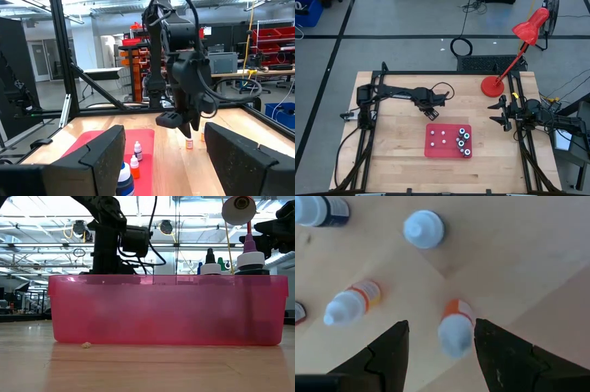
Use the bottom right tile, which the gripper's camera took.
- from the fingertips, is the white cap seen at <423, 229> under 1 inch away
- no
